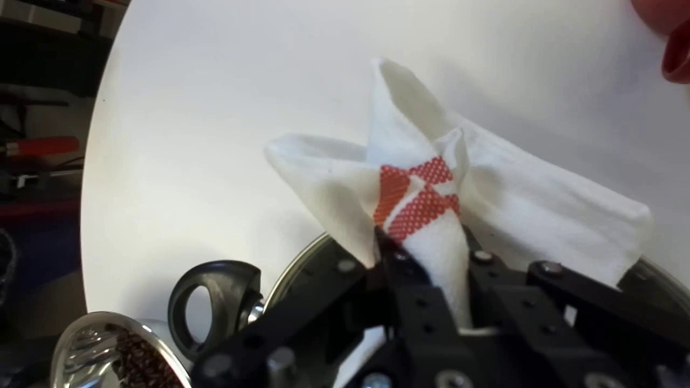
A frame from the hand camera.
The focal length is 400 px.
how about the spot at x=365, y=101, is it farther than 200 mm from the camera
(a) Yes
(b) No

a

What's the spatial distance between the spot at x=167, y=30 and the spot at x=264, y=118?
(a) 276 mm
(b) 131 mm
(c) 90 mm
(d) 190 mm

b

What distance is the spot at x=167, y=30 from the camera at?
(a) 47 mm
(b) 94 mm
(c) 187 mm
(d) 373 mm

d

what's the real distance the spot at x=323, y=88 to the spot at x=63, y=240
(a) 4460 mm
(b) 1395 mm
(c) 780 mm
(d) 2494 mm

b

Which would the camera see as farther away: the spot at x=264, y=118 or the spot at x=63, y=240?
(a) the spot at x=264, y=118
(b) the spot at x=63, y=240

b

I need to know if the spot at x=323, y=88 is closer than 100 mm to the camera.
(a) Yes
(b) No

b

